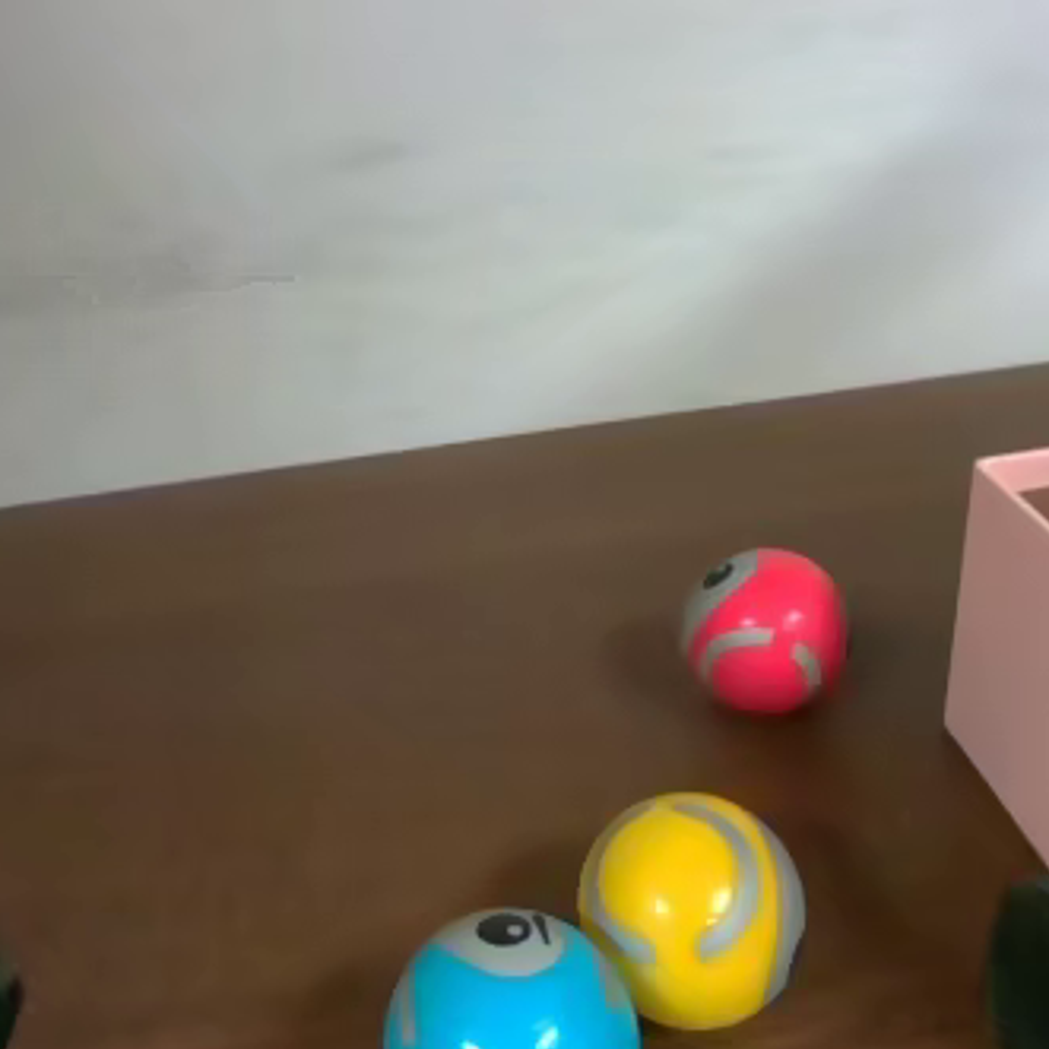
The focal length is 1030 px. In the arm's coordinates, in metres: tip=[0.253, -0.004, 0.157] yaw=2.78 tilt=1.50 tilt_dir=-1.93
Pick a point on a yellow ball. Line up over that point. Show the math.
Yellow ball: at (689, 876)
Spot straight below the gripper: below the picture
Gap right in the picture ≈ 0.031 m
Gap up in the picture ≈ 0.114 m
Picture right, in the arm's axes = (cos(yaw), sin(yaw)) = (cos(2.78), sin(2.78)) = (-0.935, 0.354)
Picture up, in the arm's axes = (-sin(yaw), cos(yaw)) = (-0.354, -0.935)
Move = gap right × picture right + gap up × picture up = 0.031 × (-0.935, 0.354) + 0.114 × (-0.354, -0.935) = (-0.069, -0.096) m
Target = tip + move = (0.253, -0.004) + (-0.069, -0.096) = (0.184, -0.100) m
Distance to move = √((-0.069)² + (-0.096)²) = 0.118 m
Lined up before moving (within 0.02 m)? 0.118 ≥ 0.02, so no
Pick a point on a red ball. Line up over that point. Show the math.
Red ball: at (768, 629)
Spot straight below the gripper: below the picture
Gap right in the picture ≈ 0.074 m
Gap up in the picture ≈ 0.227 m
Picture right, in the arm's axes = (cos(yaw), sin(yaw)) = (cos(2.78), sin(2.78)) = (-0.935, 0.354)
Picture up, in the arm's axes = (-sin(yaw), cos(yaw)) = (-0.354, -0.935)
Move = gap right × picture right + gap up × picture up = 0.074 × (-0.935, 0.354) + 0.227 × (-0.354, -0.935) = (-0.150, -0.186) m
Target = tip + move = (0.253, -0.004) + (-0.150, -0.186) = (0.103, -0.190) m
Distance to move = √((-0.150)² + (-0.186)²) = 0.239 m
Lined up before moving (within 0.02 m)? 0.239 ≥ 0.02, so no
